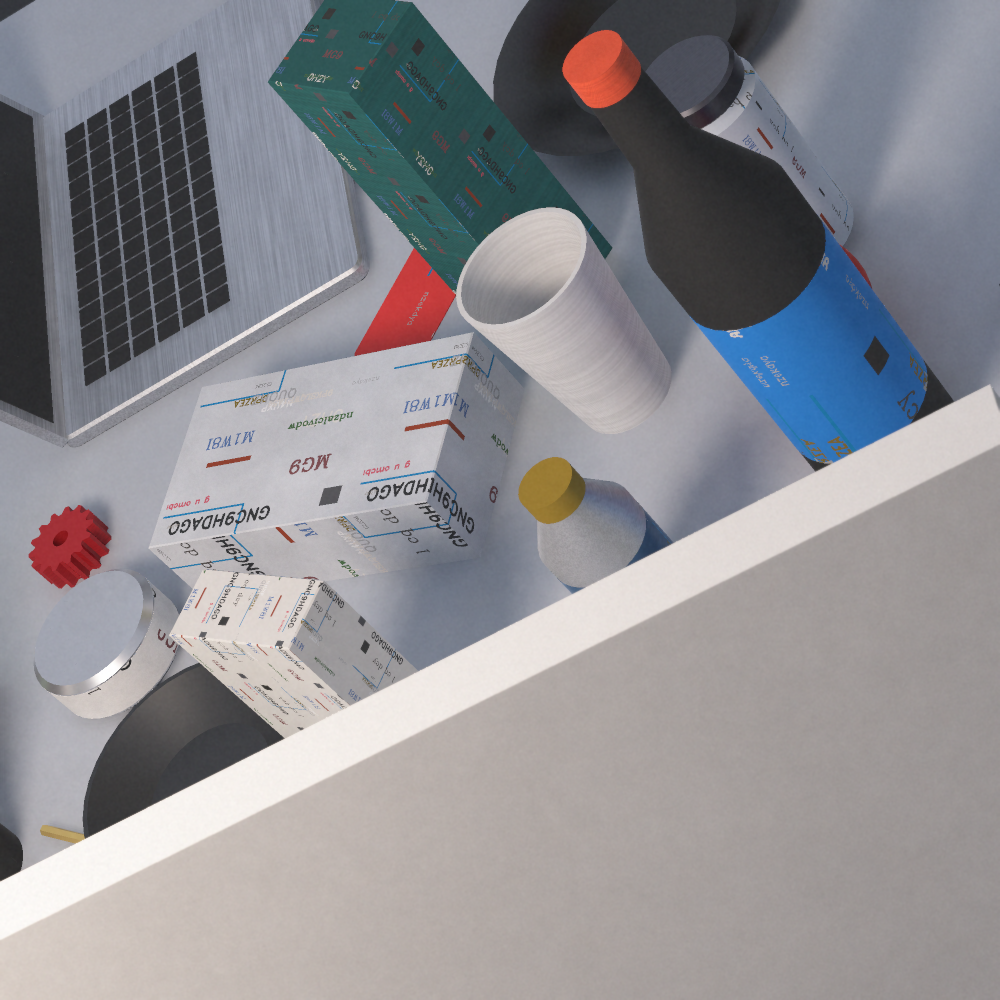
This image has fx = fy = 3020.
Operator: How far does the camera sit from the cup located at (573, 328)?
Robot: about 1.56 metres
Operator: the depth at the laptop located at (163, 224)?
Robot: about 1.96 metres
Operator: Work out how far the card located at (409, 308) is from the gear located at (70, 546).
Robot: about 0.25 metres
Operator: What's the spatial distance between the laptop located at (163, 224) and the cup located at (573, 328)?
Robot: about 0.48 metres
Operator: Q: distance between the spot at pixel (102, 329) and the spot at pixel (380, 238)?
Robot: about 0.21 metres
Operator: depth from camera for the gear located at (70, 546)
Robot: about 1.81 metres
